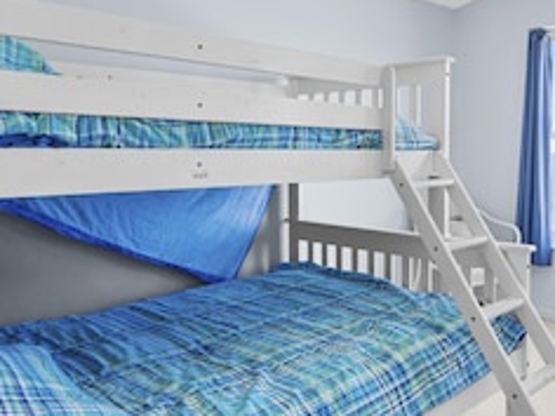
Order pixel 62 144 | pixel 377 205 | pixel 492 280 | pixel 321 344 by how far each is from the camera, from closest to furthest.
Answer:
pixel 62 144, pixel 321 344, pixel 492 280, pixel 377 205

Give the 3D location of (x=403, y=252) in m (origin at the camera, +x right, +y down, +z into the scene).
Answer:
(0.56, 0.19, 2.69)

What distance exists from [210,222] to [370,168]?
1.04 m

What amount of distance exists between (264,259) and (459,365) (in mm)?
1442

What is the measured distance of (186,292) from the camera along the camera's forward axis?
2.88 meters

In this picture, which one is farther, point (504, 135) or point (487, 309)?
point (504, 135)

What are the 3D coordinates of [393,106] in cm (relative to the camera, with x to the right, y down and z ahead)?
(44, -37, 222)

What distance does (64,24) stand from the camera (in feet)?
5.41

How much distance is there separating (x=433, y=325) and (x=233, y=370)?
2.30ft

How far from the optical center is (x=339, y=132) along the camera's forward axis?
7.17ft

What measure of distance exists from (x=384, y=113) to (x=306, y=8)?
1507mm

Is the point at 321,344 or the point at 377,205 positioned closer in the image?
the point at 321,344

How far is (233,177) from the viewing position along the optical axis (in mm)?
1911

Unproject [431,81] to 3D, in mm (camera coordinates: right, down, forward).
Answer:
(678, -554, 2600)

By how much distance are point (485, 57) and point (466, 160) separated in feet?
2.48

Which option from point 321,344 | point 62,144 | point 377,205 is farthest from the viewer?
point 377,205

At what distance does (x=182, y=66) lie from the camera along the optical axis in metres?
3.09

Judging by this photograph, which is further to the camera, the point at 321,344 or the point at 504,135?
the point at 504,135

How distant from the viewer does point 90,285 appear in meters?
2.91

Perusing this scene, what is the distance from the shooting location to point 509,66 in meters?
3.99

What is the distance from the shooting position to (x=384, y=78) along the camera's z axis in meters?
2.21

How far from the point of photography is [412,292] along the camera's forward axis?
8.14 feet

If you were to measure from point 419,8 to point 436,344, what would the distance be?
276 centimetres
